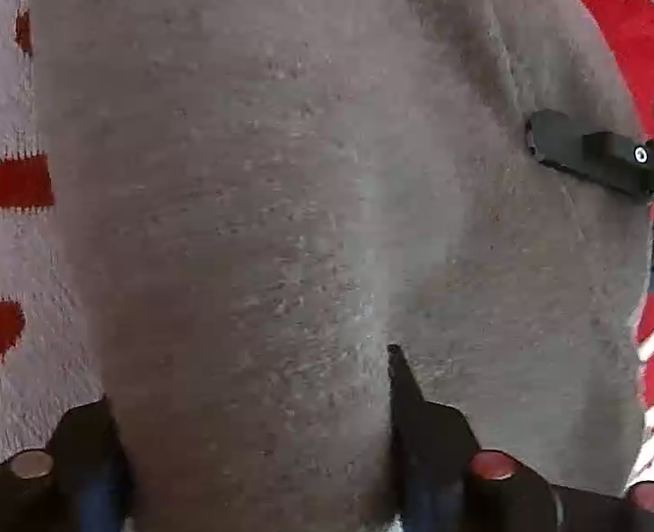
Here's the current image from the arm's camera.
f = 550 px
the spot at (139, 431) depth (from camera):
9.1 centimetres
the spot at (435, 263) observed depth:
15.6 centimetres
far object the spot at (192, 285) vs the spot at (505, 28):
the spot at (505, 28)
distant one of the spot at (163, 316), the spot at (56, 372):
the spot at (56, 372)
the spot at (353, 431) depth from viewpoint:
9.4 centimetres
real distance the spot at (163, 316) to the spot at (353, 431):
3.8 centimetres
